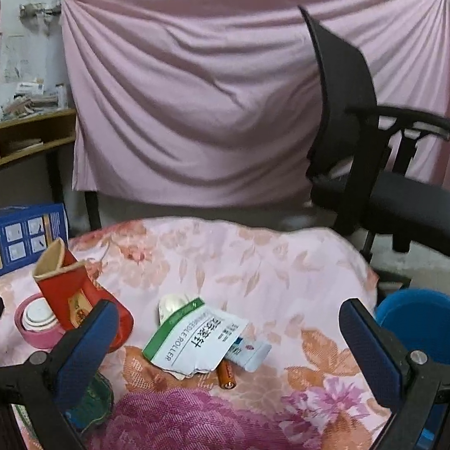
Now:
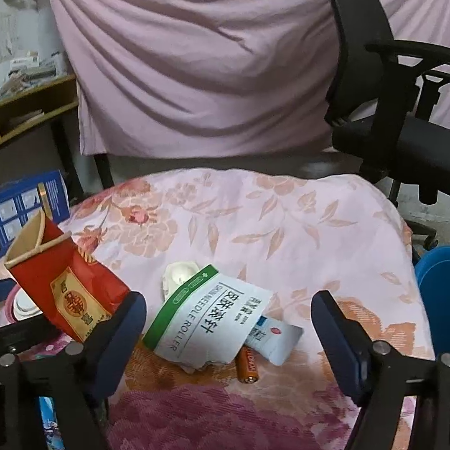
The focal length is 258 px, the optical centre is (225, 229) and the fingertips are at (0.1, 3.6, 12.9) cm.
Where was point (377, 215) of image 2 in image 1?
[340, 263]
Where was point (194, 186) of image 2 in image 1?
[184, 233]
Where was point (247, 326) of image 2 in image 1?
[227, 344]
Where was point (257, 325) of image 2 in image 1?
[235, 343]
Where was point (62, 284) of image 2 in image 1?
[75, 302]
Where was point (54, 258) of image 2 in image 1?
[71, 280]
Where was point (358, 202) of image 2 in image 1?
[324, 252]
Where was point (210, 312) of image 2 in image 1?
[198, 332]
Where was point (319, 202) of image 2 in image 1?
[290, 252]
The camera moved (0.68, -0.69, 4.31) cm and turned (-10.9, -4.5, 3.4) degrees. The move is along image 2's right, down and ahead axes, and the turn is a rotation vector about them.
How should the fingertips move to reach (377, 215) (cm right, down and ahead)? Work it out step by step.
Same point in image 1: (340, 263)
Lens distortion: too large to triangulate
Depth by eye: about 20.0 cm
Right of the camera: about 13.6 cm
Down from the camera: about -1.3 cm
Offset = (right, down, depth) - fingertips = (13.6, -1.3, 20.0) - (0.1, 3.6, 12.9) = (13.5, -4.9, 7.1) cm
Between the fingers? no
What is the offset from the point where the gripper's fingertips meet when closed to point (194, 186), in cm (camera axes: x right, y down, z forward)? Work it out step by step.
Same point in image 1: (184, 233)
Lens distortion: small
With the camera's turn undone = (184, 233) rotated by (10.9, 4.5, -3.4) degrees = (203, 186)
Disparity in x = 203 - 194 = 9 px, too small to triangulate
Depth by eye: about 27.0 cm
Right of the camera: about -3.3 cm
Down from the camera: about -4.7 cm
Offset = (right, down, depth) - fingertips = (-3.3, -4.7, 27.0) - (0.1, 3.6, 12.9) = (-3.4, -8.3, 14.1) cm
Between the fingers? no
